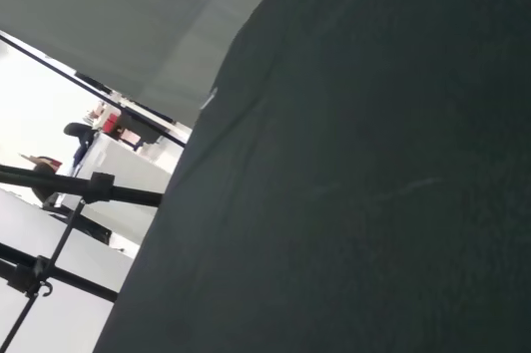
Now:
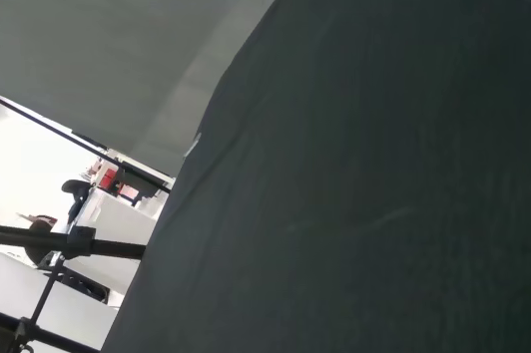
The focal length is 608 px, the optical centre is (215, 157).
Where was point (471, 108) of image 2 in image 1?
[496, 94]
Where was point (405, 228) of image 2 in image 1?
[430, 198]
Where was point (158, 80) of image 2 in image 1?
[167, 27]
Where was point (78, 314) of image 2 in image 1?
[82, 254]
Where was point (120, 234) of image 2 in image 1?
[124, 179]
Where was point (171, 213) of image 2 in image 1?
[187, 167]
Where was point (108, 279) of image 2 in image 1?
[109, 222]
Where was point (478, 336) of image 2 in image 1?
[493, 292]
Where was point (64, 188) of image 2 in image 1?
[67, 131]
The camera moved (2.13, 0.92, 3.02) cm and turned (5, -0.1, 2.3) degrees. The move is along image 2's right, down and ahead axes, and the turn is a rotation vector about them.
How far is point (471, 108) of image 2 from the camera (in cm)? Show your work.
Match in image 1: (496, 94)
Lens distortion: small
Corrected for the turn = (496, 94) rotated by (-5, 0.1, -2.3) degrees = (494, 136)
Disparity in y = 136 - 108 = 28 px
Pixels from centre = 136 - 157 = -21 px
Depth = (focal length × move down - pixels from centre × move ahead) / disparity = (608 × 0.92 - (-21) × 3.02) / 28 = (559.36 - (-63.42)) / 28 = 622.78 / 28 = 22.2 cm
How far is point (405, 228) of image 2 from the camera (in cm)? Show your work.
Match in image 1: (430, 198)
Lens distortion: small
Corrected for the turn = (430, 198) rotated by (-5, 0.1, -2.3) degrees = (436, 243)
Disparity in x = 436 - 405 = 31 px
Pixels from centre = 436 - 215 = 221 px
Depth = (focal length × move right - pixels from centre × move ahead) / disparity = (608 × 2.13 - 221 × 3.02) / 31 = (1295.04 - 667.42) / 31 = 627.62 / 31 = 20.2 cm
